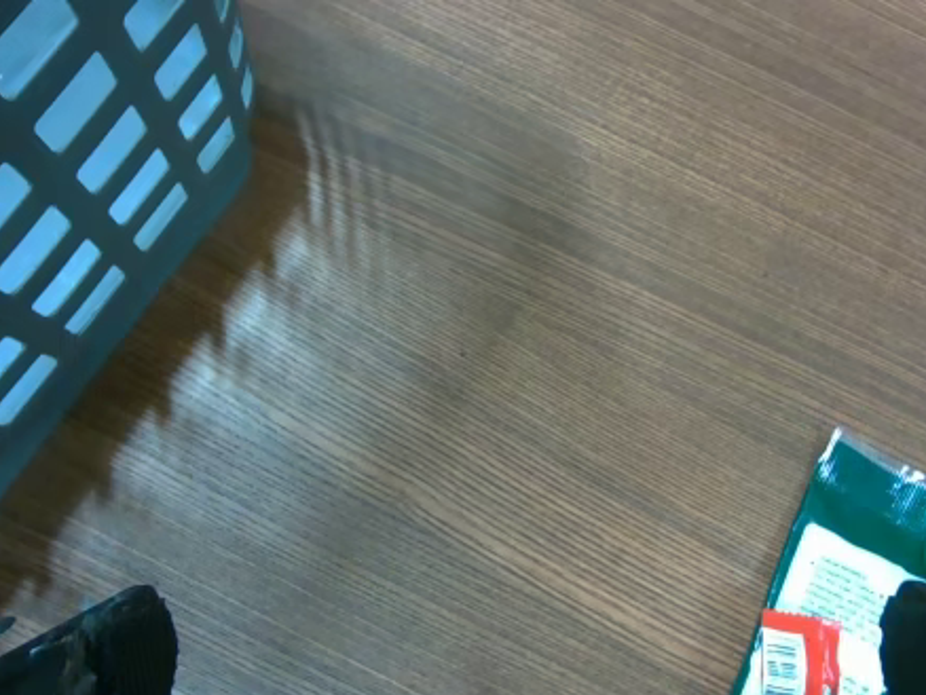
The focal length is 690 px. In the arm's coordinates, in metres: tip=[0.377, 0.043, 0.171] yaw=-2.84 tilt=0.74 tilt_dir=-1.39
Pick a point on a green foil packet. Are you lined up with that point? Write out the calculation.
Green foil packet: at (891, 529)
Spot straight below the gripper: (479, 595)
Offset right in the picture ≈ 0.175 m
Offset up in the picture ≈ 0.028 m
Picture right, in the arm's axes = (cos(yaw), sin(yaw)) = (cos(-2.84), sin(-2.84)) = (-0.955, -0.297)
Picture up, in the arm's axes = (-sin(yaw), cos(yaw)) = (0.297, -0.955)
Move = offset right × picture right + offset up × picture up = 0.175 × (-0.955, -0.297) + 0.028 × (0.297, -0.955) = (-0.159, -0.079) m
Goal = tip + move = (0.377, 0.043) + (-0.159, -0.079) = (0.218, -0.036) m
Distance to move = √((-0.159)² + (-0.079)²) = 0.178 m
Lined up (within 0.02 m)? 0.178 ≥ 0.02, so no
